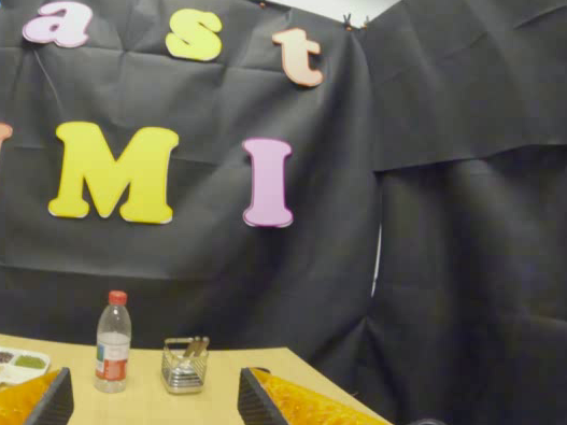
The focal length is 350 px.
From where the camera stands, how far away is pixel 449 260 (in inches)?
34.58

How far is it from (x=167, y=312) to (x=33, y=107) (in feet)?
2.620

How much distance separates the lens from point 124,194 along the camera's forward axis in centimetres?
87.6

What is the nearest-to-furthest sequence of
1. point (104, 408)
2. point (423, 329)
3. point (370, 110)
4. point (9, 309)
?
1. point (104, 408)
2. point (9, 309)
3. point (423, 329)
4. point (370, 110)

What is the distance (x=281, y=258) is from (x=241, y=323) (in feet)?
0.843

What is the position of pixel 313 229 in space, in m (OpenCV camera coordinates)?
(0.098, 0.061, 1.109)

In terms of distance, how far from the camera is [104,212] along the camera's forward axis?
844mm

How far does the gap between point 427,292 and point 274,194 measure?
0.577 m

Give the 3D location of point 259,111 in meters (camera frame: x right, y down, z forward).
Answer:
(-0.060, -0.367, 1.067)

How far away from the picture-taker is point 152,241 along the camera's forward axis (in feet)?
2.937

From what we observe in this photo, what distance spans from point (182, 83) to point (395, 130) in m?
0.715

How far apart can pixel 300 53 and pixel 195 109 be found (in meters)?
0.484

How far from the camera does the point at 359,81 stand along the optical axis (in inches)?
47.15

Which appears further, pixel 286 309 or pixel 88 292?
pixel 286 309

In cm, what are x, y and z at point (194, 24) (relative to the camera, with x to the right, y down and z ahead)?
(-24.8, -74.7, 100.1)

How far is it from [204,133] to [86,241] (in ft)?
1.633

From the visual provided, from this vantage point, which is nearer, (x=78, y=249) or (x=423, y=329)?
(x=78, y=249)

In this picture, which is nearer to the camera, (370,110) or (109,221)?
(109,221)

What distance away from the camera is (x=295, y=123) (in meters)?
1.102

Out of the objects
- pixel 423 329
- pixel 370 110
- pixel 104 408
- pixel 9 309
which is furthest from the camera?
pixel 370 110

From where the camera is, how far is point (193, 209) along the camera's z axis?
3.143 ft

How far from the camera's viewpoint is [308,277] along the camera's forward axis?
3.569 ft

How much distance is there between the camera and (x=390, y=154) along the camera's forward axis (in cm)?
113.2
